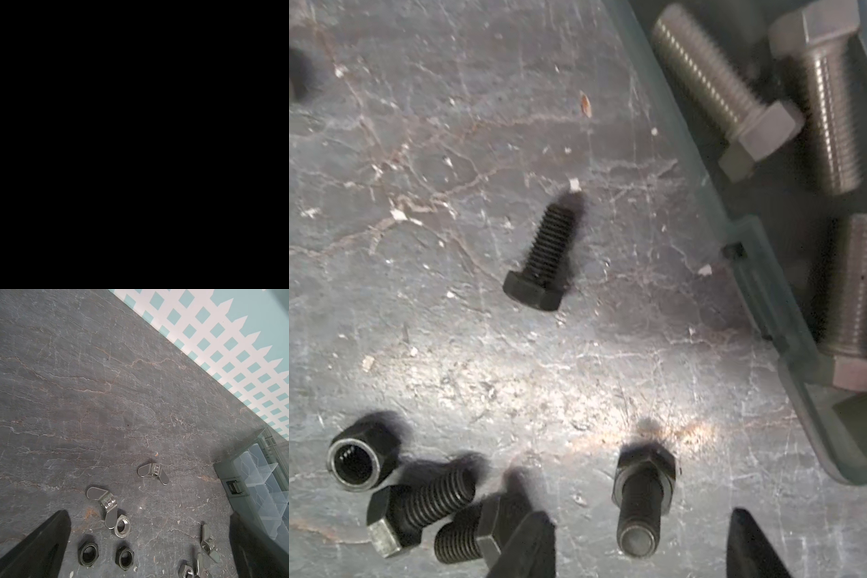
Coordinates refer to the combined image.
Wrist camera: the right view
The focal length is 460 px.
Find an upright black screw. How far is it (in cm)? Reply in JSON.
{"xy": [640, 493], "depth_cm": 15.3}
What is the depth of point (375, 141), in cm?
16.0
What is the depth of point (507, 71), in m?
0.153
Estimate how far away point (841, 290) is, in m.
0.141
